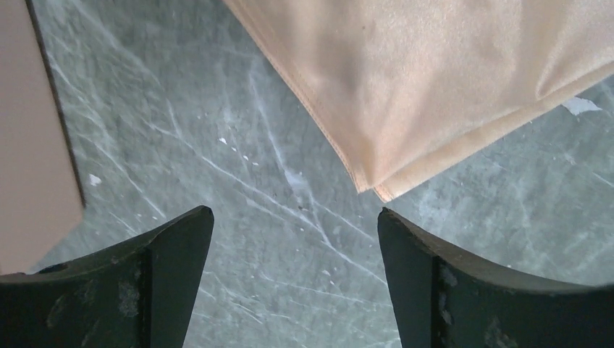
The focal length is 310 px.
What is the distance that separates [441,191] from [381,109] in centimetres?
7.5

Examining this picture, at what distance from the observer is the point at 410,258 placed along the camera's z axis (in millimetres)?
102

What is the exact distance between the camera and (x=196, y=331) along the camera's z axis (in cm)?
35.6

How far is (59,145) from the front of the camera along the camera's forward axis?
248 millimetres

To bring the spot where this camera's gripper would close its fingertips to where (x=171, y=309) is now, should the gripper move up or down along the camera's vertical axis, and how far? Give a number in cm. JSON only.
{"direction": "down", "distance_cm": 2.7}

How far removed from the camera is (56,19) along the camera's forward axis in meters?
0.216

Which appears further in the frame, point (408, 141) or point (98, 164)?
point (98, 164)

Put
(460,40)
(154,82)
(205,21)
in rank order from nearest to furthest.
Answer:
(460,40) → (205,21) → (154,82)

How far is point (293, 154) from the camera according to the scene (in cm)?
23.2

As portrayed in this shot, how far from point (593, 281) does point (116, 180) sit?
0.394 metres

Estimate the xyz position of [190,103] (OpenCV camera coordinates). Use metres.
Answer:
(-0.084, -0.053, 0.227)

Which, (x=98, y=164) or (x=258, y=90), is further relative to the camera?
(x=98, y=164)

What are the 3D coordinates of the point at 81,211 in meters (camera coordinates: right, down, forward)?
(-0.207, 0.032, 0.284)

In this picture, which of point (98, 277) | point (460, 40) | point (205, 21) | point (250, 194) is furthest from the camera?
point (250, 194)

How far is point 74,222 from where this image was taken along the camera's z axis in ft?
0.907

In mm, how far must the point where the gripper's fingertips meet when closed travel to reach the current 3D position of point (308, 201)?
99

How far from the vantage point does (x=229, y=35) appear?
20.0 cm

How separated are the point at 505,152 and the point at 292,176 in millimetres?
147

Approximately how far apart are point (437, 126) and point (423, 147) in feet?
0.054

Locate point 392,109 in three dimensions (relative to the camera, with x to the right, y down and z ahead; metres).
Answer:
(0.056, -0.043, 0.202)

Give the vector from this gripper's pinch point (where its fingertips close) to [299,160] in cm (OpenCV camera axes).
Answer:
(0.1, -2.9, 8.4)

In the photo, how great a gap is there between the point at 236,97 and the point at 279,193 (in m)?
0.081

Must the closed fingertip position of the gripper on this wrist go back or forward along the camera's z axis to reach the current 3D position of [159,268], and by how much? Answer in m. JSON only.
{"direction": "back", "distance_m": 0.053}

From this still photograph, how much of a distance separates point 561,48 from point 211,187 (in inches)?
9.78

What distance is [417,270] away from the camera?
0.095 meters

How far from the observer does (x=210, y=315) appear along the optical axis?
337 millimetres
